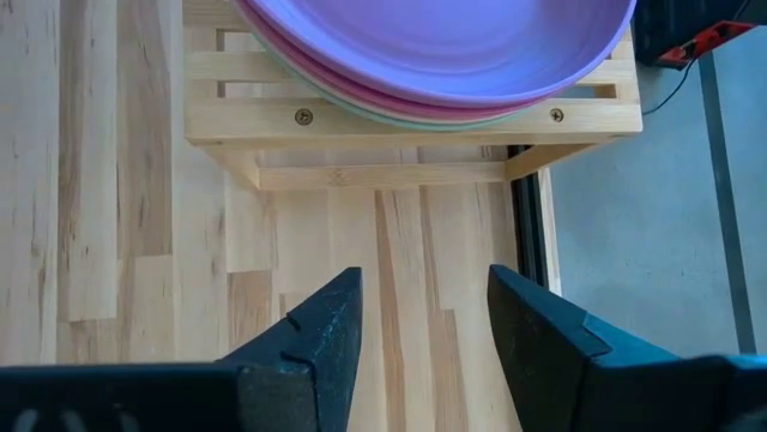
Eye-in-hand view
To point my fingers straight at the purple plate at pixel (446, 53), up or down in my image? up
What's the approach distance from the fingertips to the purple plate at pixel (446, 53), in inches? 3.2 in
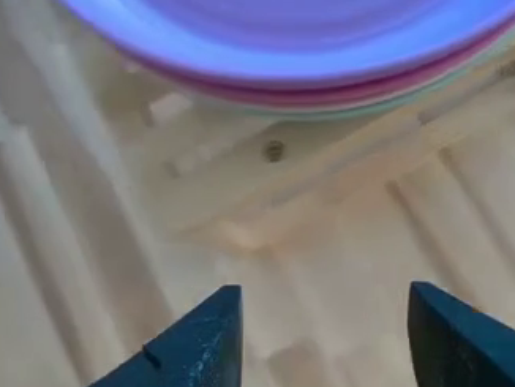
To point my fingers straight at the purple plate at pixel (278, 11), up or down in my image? up
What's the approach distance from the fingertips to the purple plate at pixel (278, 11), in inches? 3.0 in
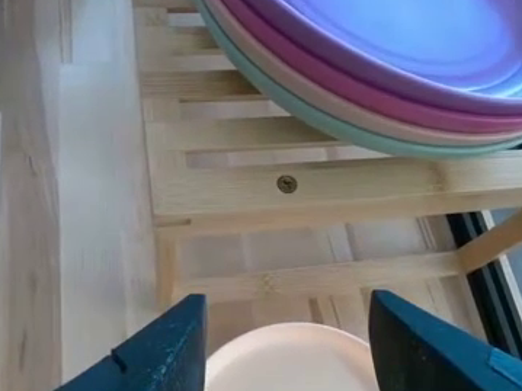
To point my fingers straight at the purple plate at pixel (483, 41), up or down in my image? up
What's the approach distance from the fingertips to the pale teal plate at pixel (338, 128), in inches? 3.3 in
